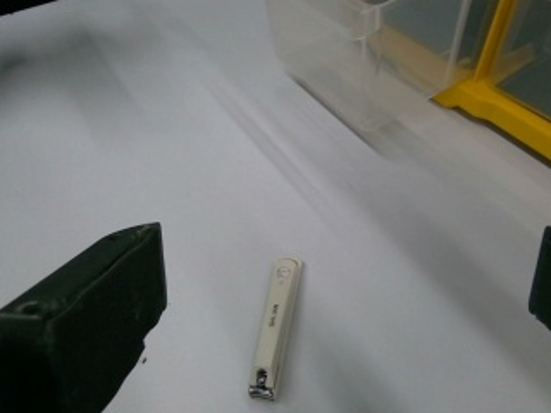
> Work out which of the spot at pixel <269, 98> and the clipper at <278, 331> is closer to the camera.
clipper at <278, 331>
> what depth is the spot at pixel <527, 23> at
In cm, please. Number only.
20.3
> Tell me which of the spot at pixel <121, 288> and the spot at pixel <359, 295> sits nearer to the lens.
spot at pixel <121, 288>
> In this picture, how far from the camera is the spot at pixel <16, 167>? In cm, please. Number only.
28.2
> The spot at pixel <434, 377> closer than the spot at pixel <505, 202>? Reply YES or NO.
YES.
